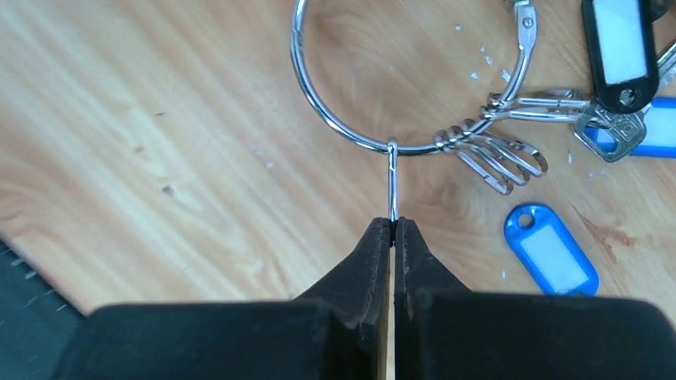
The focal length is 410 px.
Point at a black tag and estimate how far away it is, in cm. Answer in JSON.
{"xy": [615, 6], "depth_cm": 13.8}
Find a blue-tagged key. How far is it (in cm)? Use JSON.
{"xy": [548, 251], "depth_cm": 16.0}
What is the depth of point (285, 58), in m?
0.156
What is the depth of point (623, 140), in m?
0.150
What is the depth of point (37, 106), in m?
0.168
